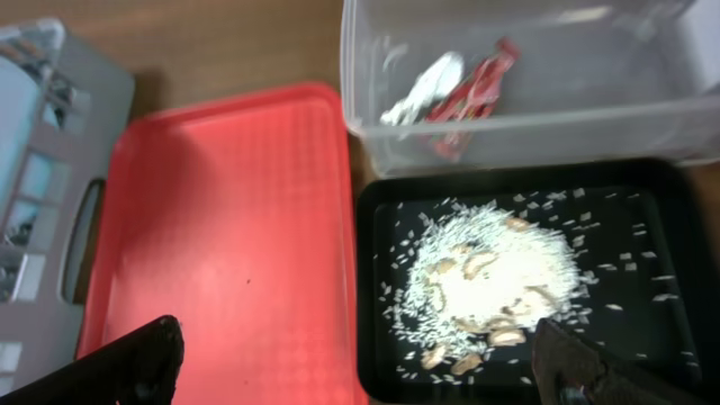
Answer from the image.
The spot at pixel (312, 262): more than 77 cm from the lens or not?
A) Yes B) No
B)
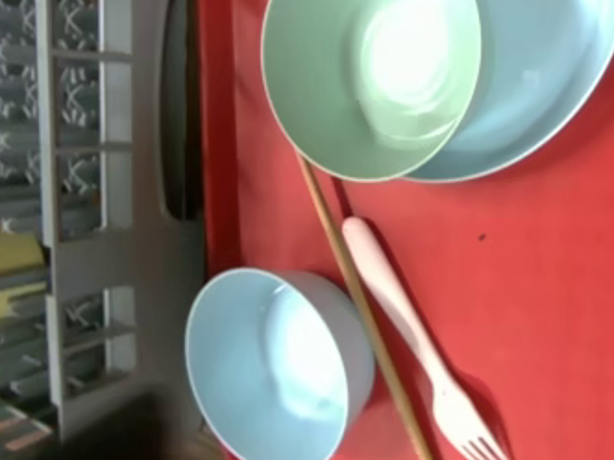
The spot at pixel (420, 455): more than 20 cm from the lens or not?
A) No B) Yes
B)
